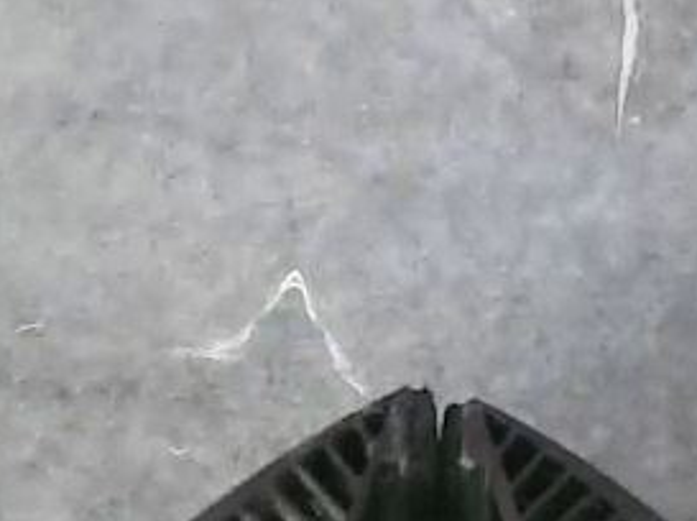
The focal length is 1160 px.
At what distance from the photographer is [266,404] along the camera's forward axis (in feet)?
0.56

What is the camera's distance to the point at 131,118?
0.628 feet

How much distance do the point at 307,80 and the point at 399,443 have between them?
8.2 cm

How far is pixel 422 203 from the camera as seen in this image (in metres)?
0.17

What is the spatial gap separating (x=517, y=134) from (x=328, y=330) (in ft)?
0.14

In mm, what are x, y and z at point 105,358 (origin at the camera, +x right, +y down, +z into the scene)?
(-36, 15, 179)

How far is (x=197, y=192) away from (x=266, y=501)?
0.08 metres

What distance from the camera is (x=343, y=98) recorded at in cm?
18.3

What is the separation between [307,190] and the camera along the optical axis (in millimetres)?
180

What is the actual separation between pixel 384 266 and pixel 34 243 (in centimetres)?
5.6

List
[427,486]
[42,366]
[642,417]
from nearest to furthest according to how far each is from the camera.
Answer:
1. [427,486]
2. [642,417]
3. [42,366]

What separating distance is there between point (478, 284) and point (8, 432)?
7.2cm

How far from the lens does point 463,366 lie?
0.541 ft

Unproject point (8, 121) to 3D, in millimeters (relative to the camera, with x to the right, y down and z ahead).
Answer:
(-55, -23, 197)

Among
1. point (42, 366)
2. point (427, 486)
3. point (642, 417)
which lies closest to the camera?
point (427, 486)

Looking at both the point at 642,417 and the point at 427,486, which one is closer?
the point at 427,486

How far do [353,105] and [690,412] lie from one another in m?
0.07

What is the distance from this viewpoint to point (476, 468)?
116mm

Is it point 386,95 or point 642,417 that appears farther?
point 386,95

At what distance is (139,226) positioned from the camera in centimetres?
18.5

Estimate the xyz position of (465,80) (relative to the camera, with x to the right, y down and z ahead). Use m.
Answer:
(0.018, -0.028, 0.179)

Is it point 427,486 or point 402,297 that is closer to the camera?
point 427,486

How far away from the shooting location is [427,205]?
0.17 m
